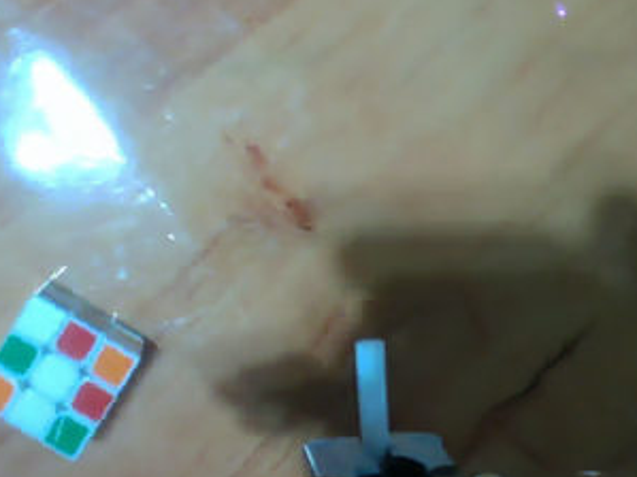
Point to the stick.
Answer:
(367, 388)

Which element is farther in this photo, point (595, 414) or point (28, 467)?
point (595, 414)

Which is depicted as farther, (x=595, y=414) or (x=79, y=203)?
(x=595, y=414)

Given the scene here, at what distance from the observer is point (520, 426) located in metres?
0.493

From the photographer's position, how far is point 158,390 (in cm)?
47.1

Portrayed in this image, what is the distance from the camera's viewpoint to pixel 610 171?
49.3cm

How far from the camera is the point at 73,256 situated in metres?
0.464

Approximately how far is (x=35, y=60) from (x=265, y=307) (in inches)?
6.50

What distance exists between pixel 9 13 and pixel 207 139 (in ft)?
0.372

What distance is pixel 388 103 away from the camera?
0.479 meters

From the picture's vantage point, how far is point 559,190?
0.490 metres

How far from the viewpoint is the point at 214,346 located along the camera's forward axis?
1.553 ft

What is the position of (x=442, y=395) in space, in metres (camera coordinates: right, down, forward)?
(0.061, 0.078, 0.487)

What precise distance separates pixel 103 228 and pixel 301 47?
0.430 ft

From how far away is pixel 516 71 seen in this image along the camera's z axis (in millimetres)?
485

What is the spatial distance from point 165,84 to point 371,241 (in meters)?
0.127

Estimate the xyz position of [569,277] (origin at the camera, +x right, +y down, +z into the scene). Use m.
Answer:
(0.122, 0.019, 0.492)
